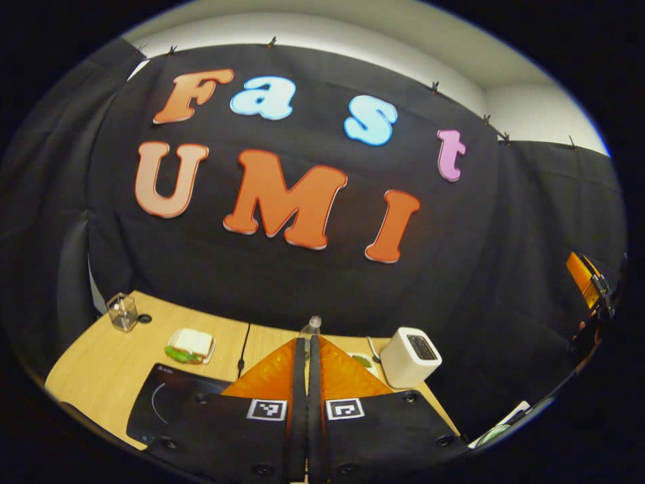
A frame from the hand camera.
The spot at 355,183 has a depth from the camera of 0.697 metres.
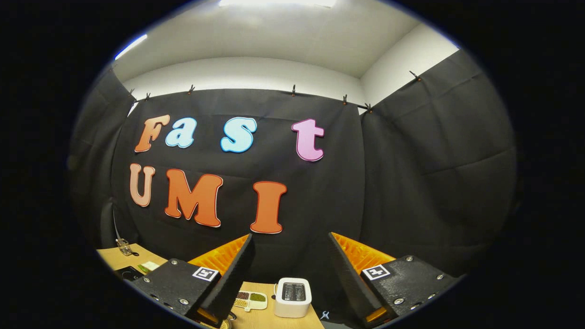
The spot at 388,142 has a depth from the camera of 0.590 metres.
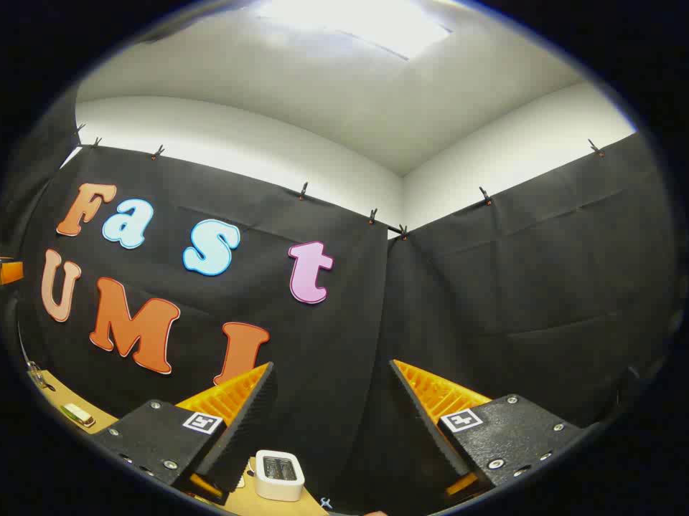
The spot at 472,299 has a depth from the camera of 0.560 metres.
